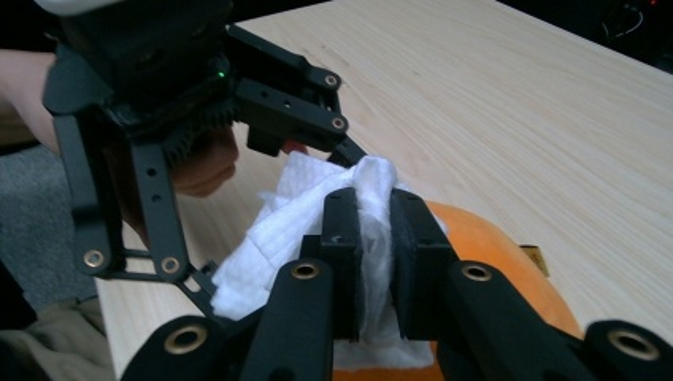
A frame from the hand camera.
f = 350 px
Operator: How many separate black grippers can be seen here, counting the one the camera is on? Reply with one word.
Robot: Two
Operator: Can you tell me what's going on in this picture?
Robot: A black gripper pinches a crumpled white cloth or wipe over a rounded orange object on a pale wooden table, while a second black gripper, with a person's hand by it, is at the left.
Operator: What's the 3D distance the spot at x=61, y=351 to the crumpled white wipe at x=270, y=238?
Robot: 303 millimeters
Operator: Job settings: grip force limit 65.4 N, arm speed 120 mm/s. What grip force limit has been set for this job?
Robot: 65.4 N
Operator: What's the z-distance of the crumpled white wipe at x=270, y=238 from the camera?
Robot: 95 millimeters
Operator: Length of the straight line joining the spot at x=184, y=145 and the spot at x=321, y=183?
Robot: 65 millimeters
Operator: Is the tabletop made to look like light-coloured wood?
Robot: Yes, the tabletop has a pale wood-grain look.
